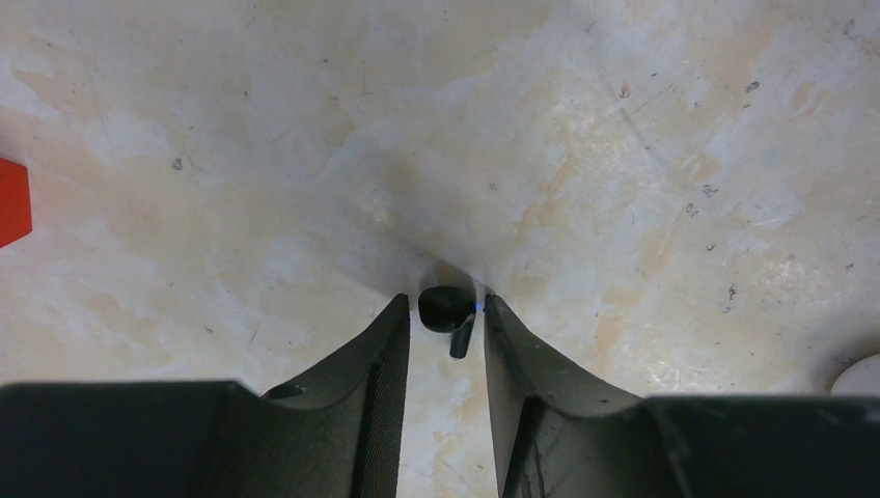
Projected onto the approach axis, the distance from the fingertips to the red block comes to 1.5 cm.
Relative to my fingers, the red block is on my left.
